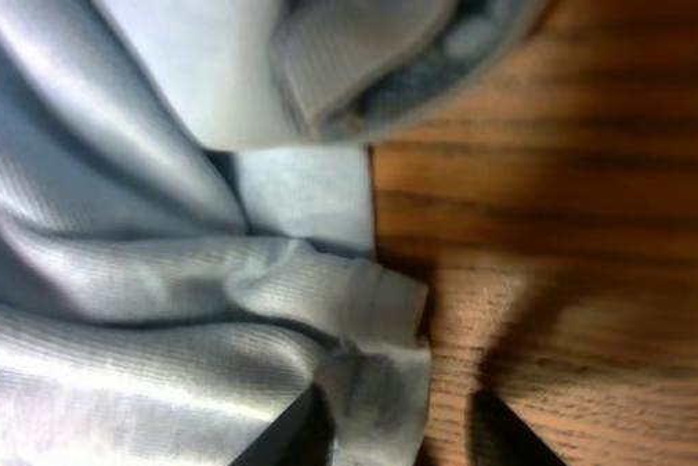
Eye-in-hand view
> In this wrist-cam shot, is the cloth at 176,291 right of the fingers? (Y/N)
N
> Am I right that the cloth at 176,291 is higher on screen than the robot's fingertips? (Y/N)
Y
